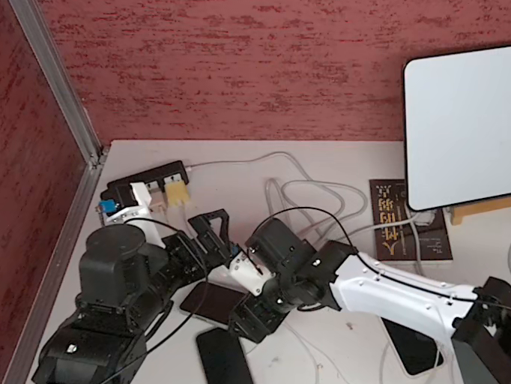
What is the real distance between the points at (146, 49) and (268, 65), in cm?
24.0
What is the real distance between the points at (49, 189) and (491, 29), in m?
0.926
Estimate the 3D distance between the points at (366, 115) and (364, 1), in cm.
27.9
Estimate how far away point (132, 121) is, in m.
1.218
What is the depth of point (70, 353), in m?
0.511
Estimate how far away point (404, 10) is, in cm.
99.8
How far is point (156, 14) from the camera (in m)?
1.010
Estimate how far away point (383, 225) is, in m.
1.087
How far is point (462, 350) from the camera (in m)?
0.543
